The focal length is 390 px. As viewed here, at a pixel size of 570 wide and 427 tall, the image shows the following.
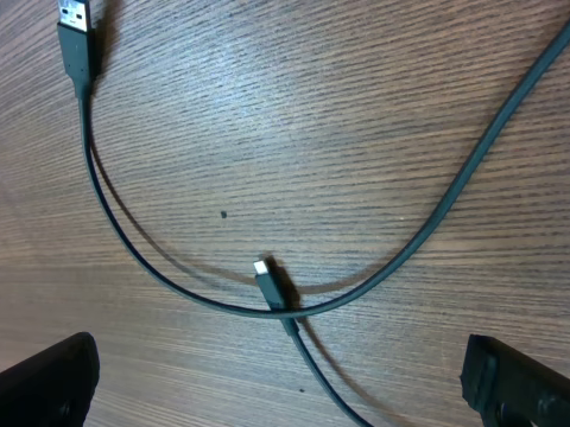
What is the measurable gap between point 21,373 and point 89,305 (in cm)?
23.8

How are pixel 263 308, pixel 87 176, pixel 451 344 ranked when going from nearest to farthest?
pixel 451 344
pixel 263 308
pixel 87 176

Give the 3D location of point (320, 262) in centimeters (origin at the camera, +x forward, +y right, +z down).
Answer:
(17.3, 1.6, 2.2)

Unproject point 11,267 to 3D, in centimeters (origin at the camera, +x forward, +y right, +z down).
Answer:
(32.0, -22.8, 4.5)

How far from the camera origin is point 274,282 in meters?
0.18

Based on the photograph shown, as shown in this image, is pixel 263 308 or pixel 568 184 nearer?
pixel 568 184

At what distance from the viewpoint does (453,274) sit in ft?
0.48

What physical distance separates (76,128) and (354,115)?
0.16 m

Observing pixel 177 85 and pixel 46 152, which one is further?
pixel 46 152

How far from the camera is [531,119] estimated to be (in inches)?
4.56

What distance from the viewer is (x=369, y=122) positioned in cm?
13.8

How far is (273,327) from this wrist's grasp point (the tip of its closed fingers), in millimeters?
111

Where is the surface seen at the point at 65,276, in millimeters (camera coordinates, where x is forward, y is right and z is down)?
(283, -162, 47)

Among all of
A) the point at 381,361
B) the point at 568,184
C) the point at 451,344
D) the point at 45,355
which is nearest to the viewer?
the point at 45,355

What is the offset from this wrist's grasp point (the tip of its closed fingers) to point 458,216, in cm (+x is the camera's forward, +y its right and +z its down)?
(4.2, 6.2, -3.4)

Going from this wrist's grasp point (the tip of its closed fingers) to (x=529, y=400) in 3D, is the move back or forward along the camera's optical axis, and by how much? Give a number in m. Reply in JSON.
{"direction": "back", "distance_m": 0.023}

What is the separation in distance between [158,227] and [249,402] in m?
0.12

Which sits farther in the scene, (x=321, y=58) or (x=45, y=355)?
(x=321, y=58)

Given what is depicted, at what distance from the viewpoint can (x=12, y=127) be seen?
24.0 centimetres

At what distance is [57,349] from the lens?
0.261ft

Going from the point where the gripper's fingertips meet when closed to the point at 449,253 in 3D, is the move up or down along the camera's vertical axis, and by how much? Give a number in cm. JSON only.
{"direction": "up", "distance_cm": 2.0}

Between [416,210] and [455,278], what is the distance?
0.101 feet

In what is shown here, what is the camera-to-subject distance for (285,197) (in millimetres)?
168

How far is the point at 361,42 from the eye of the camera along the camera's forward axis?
0.13 meters

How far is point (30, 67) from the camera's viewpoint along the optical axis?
0.21m

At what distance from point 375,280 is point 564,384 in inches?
3.49

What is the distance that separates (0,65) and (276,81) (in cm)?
18.1
